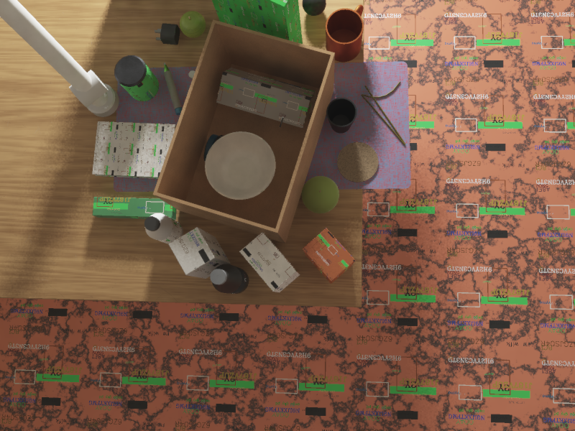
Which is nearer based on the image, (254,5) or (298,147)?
(254,5)

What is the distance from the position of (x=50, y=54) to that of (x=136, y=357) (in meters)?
1.239

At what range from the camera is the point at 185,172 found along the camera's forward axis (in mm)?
1359

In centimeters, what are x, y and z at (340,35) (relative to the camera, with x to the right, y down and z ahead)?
(12.6, -42.9, 145.5)

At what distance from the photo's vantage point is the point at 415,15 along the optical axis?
88.86 inches

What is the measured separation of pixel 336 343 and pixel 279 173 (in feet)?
2.952

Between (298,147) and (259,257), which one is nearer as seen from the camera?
(259,257)

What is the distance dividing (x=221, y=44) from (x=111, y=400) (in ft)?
4.523

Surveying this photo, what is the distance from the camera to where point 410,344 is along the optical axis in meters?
2.095

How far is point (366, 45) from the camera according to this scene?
7.393ft

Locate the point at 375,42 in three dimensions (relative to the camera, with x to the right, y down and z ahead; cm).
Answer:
(32.5, -63.8, 225.3)

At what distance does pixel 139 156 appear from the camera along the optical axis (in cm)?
142.9

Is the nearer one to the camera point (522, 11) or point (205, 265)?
point (205, 265)

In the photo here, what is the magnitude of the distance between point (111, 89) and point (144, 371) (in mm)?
1102

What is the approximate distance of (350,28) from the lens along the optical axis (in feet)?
4.739

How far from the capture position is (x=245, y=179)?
1.339 meters

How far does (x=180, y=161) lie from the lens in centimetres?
130.0
